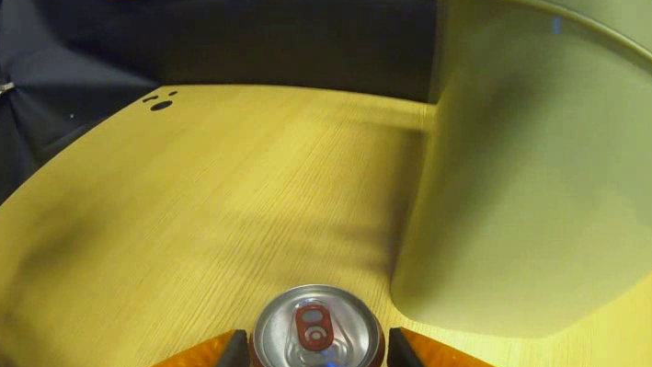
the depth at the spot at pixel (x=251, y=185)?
Maybe 35.2 cm.
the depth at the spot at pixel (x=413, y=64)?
Maybe 47.3 cm.
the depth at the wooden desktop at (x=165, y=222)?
Maybe 30.4 cm.
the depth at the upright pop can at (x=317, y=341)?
Maybe 11.4 cm.
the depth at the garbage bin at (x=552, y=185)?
Maybe 9.4 cm.
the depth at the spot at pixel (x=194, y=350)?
Maybe 10.6 cm.
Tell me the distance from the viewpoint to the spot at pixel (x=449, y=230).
About 14.2 cm from the camera.
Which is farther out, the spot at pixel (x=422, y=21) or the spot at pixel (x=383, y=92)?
That's the spot at pixel (x=383, y=92).
